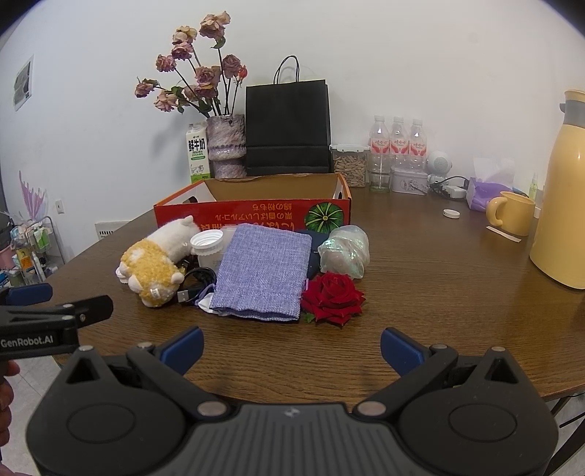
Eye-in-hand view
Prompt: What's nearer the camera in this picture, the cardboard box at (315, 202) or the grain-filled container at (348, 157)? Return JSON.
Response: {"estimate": "cardboard box"}

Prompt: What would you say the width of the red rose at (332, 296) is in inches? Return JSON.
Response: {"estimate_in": 1.9}

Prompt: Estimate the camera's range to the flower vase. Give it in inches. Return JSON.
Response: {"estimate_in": 29.7}

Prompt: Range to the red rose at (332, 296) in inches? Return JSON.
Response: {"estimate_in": 9.8}

